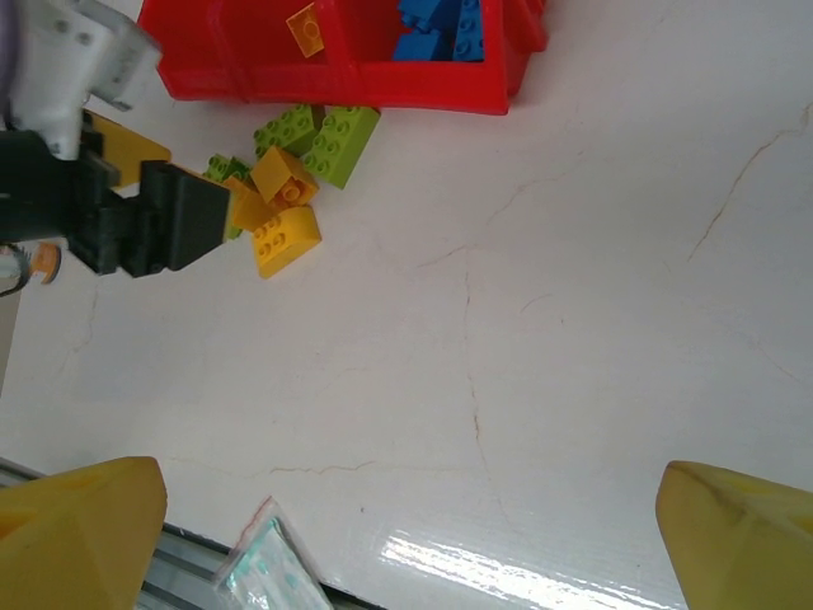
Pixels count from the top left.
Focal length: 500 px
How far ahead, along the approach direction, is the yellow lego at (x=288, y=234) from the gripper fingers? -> Estimated 294 mm.
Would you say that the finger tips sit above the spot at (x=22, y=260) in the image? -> No.
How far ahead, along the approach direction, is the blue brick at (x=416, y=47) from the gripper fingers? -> Estimated 296 mm.
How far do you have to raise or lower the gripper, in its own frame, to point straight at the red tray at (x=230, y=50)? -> The TCP, moving up or down in the tool frame to center on the red tray at (x=230, y=50), needs to go 76 mm up.
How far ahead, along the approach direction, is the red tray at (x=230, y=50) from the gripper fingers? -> Estimated 361 mm.
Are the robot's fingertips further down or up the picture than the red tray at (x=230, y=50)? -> The robot's fingertips are further down in the picture.
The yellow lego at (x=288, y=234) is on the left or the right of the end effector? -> Looks like left.
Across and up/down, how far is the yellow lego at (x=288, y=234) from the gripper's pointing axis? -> It's 92 mm to the left and 51 mm down.
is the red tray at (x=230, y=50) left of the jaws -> Yes.
